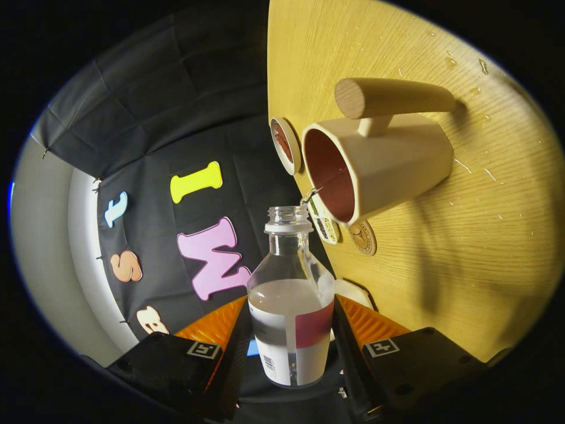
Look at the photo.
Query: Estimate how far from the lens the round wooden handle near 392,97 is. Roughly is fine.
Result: 0.06 m
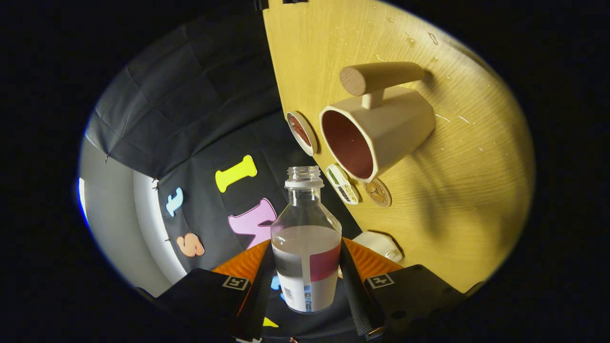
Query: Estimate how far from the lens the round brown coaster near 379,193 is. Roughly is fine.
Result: 0.34 m
